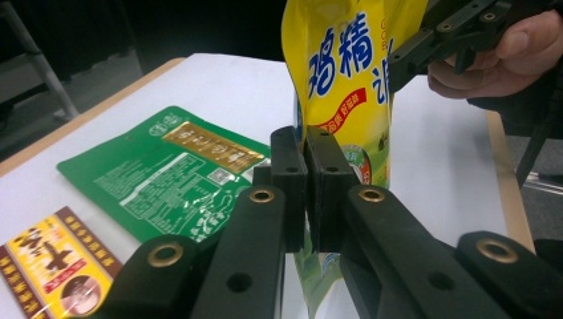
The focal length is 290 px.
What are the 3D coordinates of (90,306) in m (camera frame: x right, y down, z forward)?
(-0.126, 0.097, 0.189)

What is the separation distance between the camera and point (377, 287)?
7.0cm

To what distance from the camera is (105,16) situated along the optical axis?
204.3 centimetres

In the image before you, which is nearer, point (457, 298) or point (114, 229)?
point (457, 298)

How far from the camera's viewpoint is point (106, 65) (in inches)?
85.53

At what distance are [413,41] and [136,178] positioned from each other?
27.9cm

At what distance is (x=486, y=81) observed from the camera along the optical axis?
23.0 cm

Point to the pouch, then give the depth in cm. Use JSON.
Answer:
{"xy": [345, 73], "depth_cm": 11.7}

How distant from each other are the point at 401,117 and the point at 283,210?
1.170 feet

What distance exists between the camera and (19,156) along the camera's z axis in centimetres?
37.3

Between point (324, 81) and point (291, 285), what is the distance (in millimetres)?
164

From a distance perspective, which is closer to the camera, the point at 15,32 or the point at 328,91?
the point at 328,91

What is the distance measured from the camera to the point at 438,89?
9.94 inches

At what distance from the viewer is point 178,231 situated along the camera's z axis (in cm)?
24.7

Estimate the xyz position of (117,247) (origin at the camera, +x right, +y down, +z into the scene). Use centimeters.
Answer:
(-14.3, 7.7, 25.0)

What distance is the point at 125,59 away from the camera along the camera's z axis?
7.427 ft

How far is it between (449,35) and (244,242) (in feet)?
0.56

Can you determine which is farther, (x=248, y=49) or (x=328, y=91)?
(x=248, y=49)
